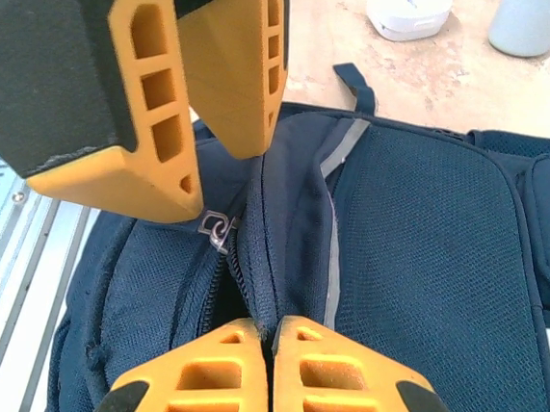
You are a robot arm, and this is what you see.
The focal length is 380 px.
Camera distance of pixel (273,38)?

0.117 m

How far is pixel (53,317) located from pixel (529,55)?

0.564 m

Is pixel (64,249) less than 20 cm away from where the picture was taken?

No

